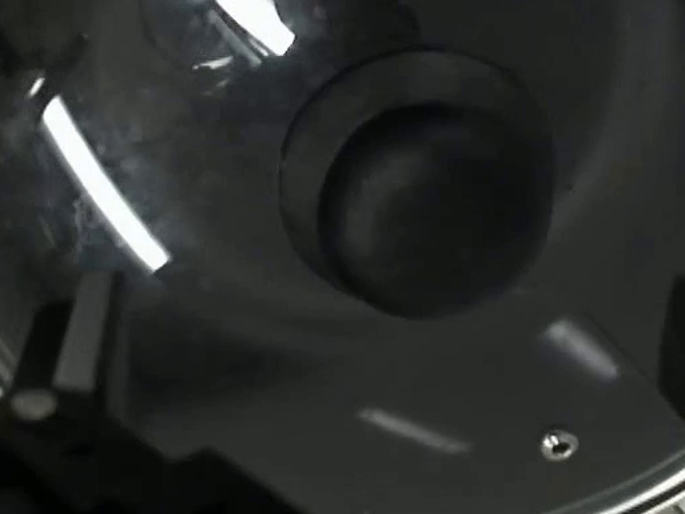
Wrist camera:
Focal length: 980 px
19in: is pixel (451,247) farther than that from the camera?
No

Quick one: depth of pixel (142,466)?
I'd estimate 3.8in.

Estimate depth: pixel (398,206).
Somewhere near 7.6in.

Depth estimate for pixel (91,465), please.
The camera is 4.1in from pixel (91,465).

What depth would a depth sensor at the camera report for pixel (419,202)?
Estimated at 7.6in.

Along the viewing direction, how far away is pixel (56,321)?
5.4in from the camera.

